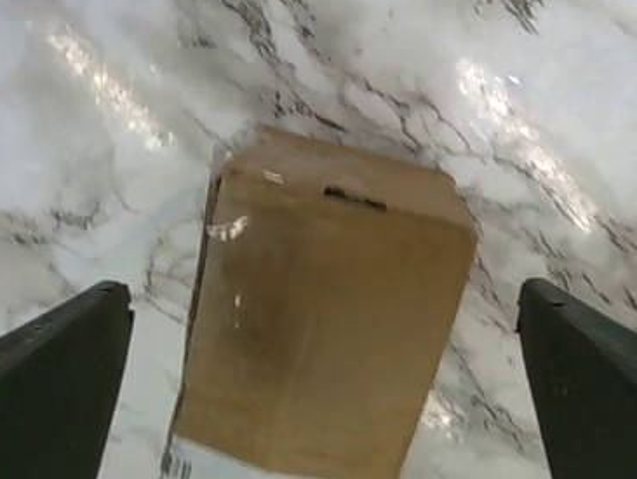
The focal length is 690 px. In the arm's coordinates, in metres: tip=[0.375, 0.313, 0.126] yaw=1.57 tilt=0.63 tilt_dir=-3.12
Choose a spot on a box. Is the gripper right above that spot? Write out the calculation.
Box: pixel (338, 249)
Where the gripper would land: (327, 253)
Gap right in the picture ~ 0.003 m
Gap up in the picture ~ 0.001 m
Picture right, in the arm's axes = (cos(yaw), sin(yaw)) = (cos(1.57), sin(1.57)) = (0.001, 1.000)
Picture up, in the arm's axes = (-sin(yaw), cos(yaw)) = (-1.000, 0.001)
Move = gap right * picture right + gap up * picture up = 0.003 * (0.001, 1.000) + 0.001 * (-1.000, 0.001) = (-0.001, 0.003) m
Target = tip + move = (0.375, 0.313) + (-0.001, 0.003) = (0.374, 0.316) m
Distance to move = sqrt((-0.001)**2 + 0.003**2) = 0.003 m
Lined up (within 0.02 m)? 0.003 < 0.02, so yes
